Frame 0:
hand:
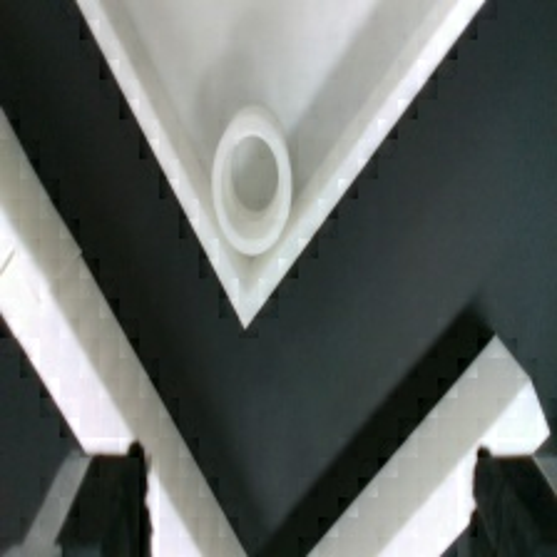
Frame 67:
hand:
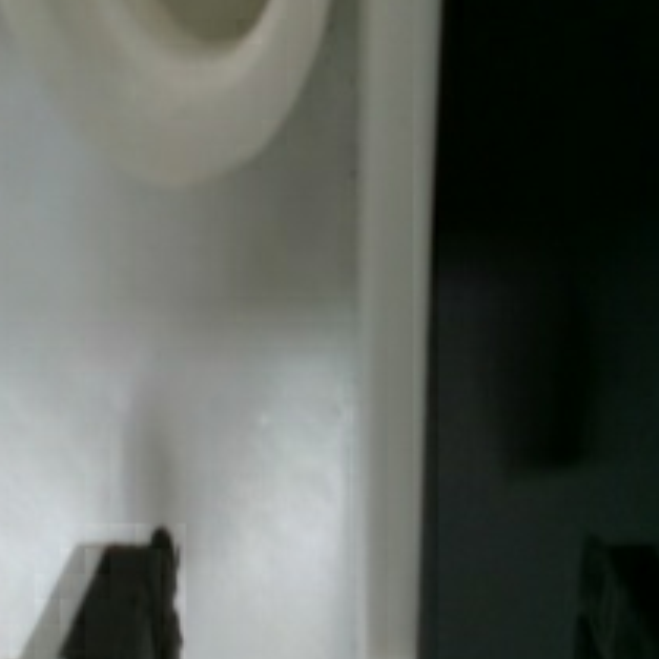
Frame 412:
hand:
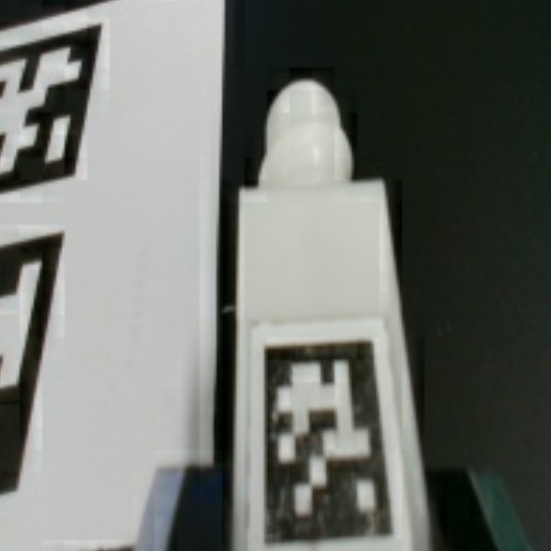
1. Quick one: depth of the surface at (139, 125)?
0.157 m
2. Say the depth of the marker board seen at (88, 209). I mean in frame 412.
0.145 m
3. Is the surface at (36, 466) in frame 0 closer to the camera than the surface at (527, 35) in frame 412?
no
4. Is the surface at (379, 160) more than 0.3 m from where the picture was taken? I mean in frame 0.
no
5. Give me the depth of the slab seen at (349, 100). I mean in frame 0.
0.182 m
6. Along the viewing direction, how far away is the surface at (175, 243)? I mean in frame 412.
0.134 m
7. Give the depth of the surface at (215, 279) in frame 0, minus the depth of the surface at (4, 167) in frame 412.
0.037 m
